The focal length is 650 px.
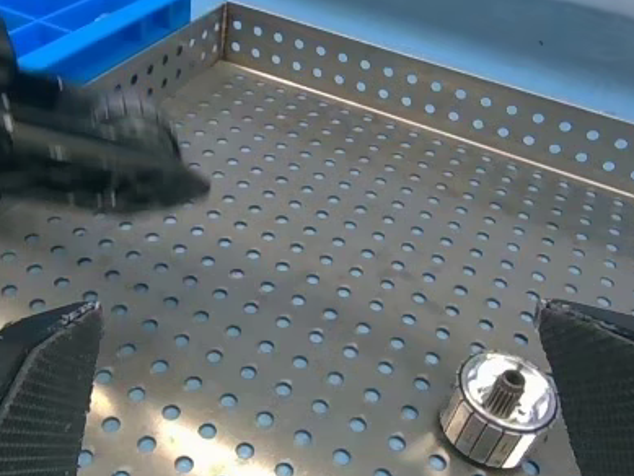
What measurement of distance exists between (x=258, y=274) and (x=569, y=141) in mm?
218

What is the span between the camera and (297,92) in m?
0.445

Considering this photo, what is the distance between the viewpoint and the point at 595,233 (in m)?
0.374

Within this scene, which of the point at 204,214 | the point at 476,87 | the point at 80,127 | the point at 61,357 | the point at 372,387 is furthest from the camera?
the point at 476,87

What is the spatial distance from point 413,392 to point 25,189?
169 millimetres

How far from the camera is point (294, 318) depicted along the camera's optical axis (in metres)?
0.288

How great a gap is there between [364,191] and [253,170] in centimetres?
6.5

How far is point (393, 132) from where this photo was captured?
0.426m

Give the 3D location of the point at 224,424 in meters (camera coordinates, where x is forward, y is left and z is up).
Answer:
(0.238, 0.035, -0.070)

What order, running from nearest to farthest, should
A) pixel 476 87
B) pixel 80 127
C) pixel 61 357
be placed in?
1. pixel 61 357
2. pixel 80 127
3. pixel 476 87

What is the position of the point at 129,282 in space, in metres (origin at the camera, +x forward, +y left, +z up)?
(0.284, 0.085, -0.020)

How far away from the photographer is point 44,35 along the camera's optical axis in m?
0.385

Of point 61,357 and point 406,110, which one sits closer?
point 61,357

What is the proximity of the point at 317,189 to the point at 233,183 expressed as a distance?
4.7cm

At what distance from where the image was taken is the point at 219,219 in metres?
0.333

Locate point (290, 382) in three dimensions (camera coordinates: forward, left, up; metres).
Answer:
(0.260, 0.011, -0.059)

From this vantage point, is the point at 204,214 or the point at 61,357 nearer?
the point at 61,357

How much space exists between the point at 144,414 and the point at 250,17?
0.300 metres

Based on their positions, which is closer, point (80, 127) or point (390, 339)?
point (80, 127)

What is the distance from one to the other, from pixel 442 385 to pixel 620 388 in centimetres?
19.2

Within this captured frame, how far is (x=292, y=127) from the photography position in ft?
1.353

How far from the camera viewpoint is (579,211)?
389mm

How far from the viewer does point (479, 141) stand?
1.400 feet
